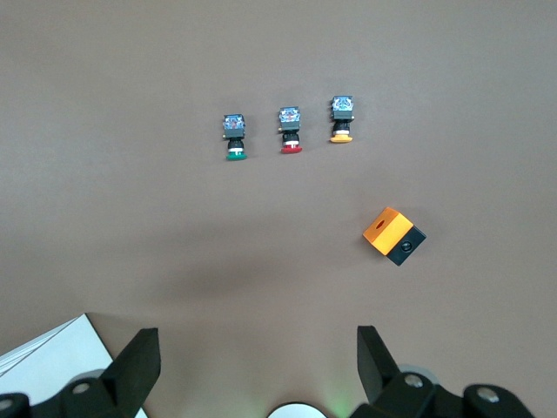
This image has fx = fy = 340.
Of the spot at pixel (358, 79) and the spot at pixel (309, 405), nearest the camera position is the spot at pixel (358, 79).
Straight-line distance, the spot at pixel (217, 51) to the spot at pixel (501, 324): 76 cm.
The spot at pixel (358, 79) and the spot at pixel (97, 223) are 57 cm apart.
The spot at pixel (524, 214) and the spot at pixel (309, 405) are 58 cm apart.
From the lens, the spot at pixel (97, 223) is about 66 cm away.
